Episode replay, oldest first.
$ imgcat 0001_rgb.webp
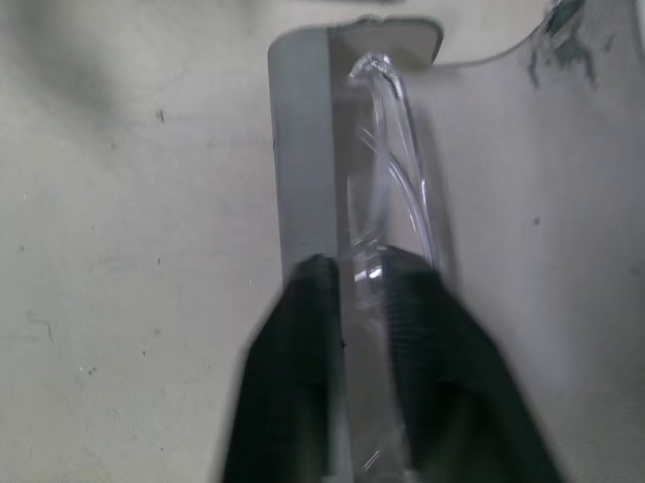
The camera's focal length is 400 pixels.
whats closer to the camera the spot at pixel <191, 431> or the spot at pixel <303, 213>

the spot at pixel <303, 213>

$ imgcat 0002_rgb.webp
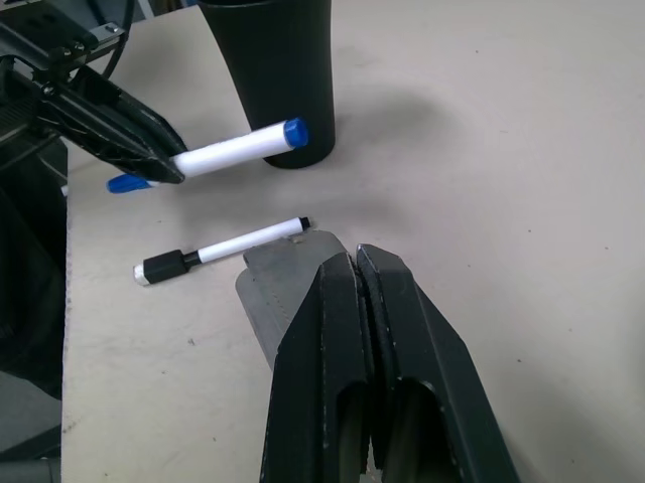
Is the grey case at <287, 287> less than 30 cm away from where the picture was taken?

yes

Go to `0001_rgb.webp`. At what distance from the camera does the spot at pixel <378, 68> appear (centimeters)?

12.5 cm

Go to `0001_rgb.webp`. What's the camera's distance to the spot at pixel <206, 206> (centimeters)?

14.0 cm

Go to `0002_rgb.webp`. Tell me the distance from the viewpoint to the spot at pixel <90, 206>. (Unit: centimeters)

31.2 cm

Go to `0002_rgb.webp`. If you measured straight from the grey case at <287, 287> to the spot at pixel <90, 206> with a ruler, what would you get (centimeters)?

21.5 cm

